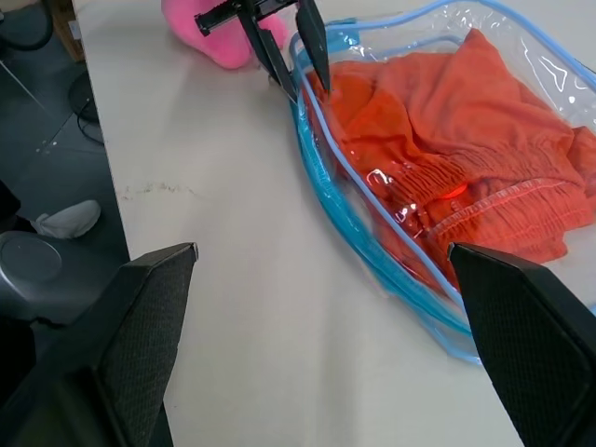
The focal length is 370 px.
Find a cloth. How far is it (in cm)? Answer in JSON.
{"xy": [460, 151], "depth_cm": 24.0}
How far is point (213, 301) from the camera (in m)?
0.22
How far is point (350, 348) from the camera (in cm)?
19.7
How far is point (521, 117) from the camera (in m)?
0.26
